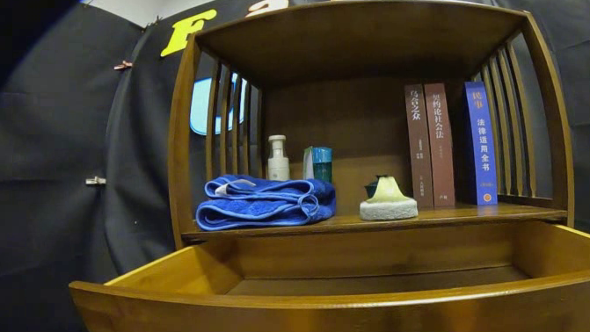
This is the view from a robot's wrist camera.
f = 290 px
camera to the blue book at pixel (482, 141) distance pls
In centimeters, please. ~43 cm.
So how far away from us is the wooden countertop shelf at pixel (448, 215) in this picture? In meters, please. ~0.31 m.
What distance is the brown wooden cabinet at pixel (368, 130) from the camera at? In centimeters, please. ~67 cm.
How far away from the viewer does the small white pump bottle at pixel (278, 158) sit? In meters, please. ~0.59 m.
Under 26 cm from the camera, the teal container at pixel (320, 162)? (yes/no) No.
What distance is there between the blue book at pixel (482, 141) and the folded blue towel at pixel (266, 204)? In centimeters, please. ~38 cm.
